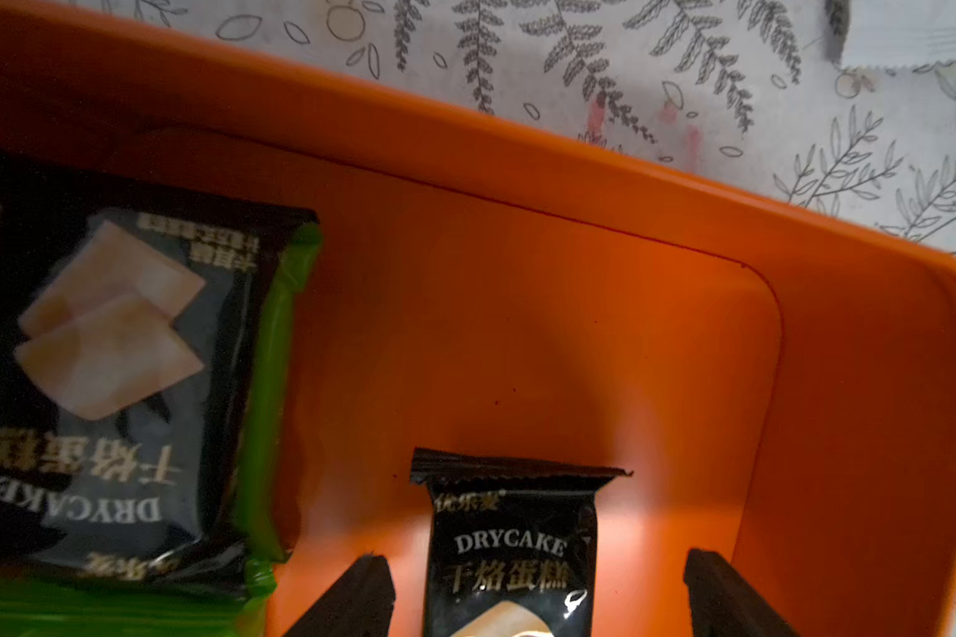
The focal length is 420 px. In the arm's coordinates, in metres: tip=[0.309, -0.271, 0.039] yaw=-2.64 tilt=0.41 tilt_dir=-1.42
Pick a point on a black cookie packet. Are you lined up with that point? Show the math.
Black cookie packet: pixel (509, 603)
Spot straight below the gripper: (525, 547)
Offset right in the picture ≈ -0.005 m
Offset up in the picture ≈ -0.015 m
Picture right, in the arm's axes = (cos(yaw), sin(yaw)) = (cos(-2.64), sin(-2.64)) = (-0.877, -0.481)
Picture up, in the arm's axes = (-sin(yaw), cos(yaw)) = (0.481, -0.877)
Move = offset right × picture right + offset up × picture up = -0.005 × (-0.877, -0.481) + (-0.015) × (0.481, -0.877) = (-0.003, 0.016) m
New position = tip + move = (0.309, -0.271) + (-0.003, 0.016) = (0.306, -0.255) m
Distance to move = √((-0.003)² + 0.016²) = 0.016 m
Lined up (within 0.02 m)? 0.016 < 0.02, so yes
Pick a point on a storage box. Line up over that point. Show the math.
Storage box: pixel (866, 409)
Spot straight below the gripper: (525, 547)
Offset right in the picture ≈ 0.072 m
Offset up in the picture ≈ 0.034 m
Picture right, in the arm's axes = (cos(yaw), sin(yaw)) = (cos(-2.64), sin(-2.64)) = (-0.877, -0.481)
Picture up, in the arm's axes = (-sin(yaw), cos(yaw)) = (0.481, -0.877)
Move = offset right × picture right + offset up × picture up = 0.072 × (-0.877, -0.481) + 0.034 × (0.481, -0.877) = (-0.047, -0.064) m
New position = tip + move = (0.309, -0.271) + (-0.047, -0.064) = (0.262, -0.335) m
Distance to move = √((-0.047)² + (-0.064)²) = 0.079 m
Lined up already (within 0.02 m)? 0.079 ≥ 0.02, so no
